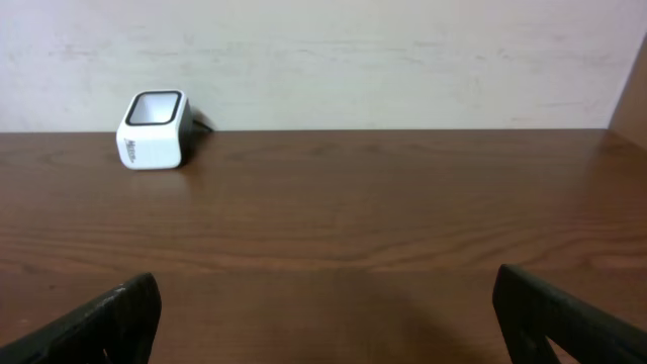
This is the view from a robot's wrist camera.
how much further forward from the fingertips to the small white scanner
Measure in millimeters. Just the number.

374

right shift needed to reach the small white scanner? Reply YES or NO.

NO

